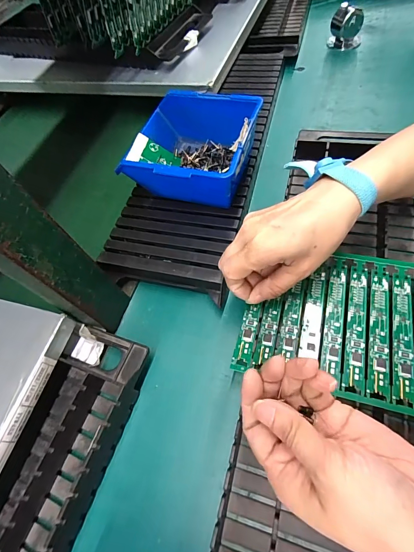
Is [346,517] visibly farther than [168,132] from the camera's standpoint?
No

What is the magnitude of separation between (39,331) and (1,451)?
87 mm

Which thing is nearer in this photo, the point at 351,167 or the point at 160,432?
the point at 351,167

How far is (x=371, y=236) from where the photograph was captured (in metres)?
0.317

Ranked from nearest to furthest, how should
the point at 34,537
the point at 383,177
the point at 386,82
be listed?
the point at 383,177
the point at 34,537
the point at 386,82

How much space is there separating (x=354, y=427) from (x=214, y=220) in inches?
8.47

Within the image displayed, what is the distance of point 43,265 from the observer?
0.724 ft

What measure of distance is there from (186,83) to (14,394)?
404 millimetres

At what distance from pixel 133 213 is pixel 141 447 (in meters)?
0.225

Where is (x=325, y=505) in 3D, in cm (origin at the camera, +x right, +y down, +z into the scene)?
(5.8, 11.1, 16.3)

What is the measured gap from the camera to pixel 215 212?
329 millimetres

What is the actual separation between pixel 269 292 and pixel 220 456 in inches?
5.31

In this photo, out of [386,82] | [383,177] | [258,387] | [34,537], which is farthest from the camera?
[386,82]

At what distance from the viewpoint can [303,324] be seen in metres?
0.257

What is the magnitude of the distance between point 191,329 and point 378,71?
0.474 m

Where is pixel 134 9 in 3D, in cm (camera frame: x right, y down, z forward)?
(-9.3, -34.6, 37.6)

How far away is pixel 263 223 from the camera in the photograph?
229 millimetres

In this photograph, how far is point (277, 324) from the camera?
263 mm

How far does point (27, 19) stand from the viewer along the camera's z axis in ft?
1.882

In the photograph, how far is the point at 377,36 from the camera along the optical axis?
0.479m

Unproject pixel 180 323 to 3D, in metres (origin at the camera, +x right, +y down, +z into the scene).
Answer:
(-0.025, 0.046, 0.320)

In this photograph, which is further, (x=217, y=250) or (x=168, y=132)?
(x=168, y=132)

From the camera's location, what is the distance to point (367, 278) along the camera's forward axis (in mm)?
264
